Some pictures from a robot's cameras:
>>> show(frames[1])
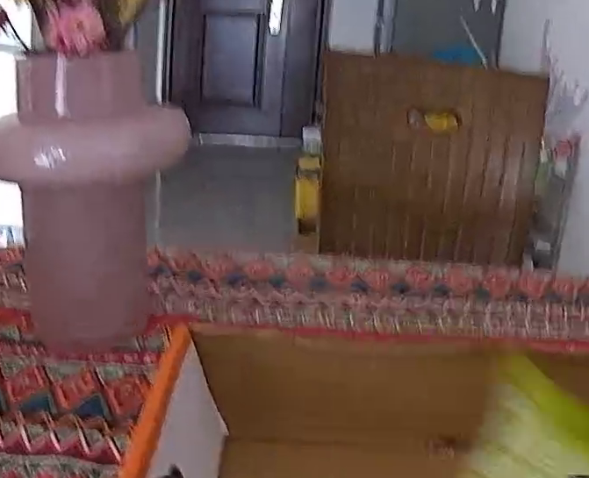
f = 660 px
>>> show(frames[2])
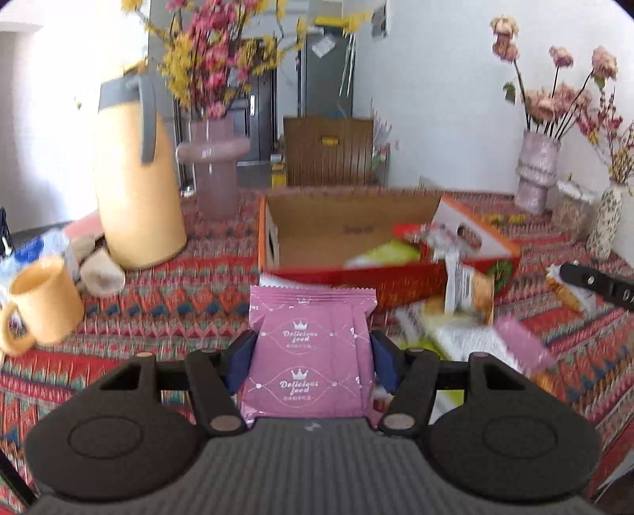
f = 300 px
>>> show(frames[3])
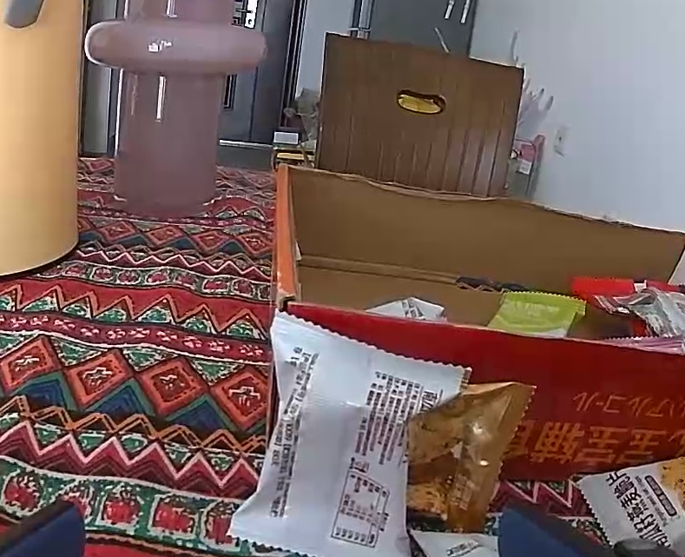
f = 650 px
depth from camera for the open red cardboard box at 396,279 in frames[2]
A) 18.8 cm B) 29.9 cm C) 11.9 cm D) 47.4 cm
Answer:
B
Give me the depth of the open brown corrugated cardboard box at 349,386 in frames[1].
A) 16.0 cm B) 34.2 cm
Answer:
B
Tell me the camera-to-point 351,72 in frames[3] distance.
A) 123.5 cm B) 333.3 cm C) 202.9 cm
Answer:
A
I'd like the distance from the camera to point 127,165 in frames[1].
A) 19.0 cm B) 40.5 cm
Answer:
B
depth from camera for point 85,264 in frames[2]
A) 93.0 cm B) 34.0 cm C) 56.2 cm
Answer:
B
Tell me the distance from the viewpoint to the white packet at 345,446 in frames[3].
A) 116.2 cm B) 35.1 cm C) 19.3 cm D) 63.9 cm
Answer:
C
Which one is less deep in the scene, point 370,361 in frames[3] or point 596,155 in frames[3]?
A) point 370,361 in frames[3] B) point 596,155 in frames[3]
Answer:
A
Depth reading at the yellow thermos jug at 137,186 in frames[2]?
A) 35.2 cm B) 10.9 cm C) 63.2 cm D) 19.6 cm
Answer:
A
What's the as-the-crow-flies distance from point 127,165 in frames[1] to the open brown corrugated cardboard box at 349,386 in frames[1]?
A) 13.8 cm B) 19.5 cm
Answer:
B
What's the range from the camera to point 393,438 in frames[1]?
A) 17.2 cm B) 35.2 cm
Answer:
B
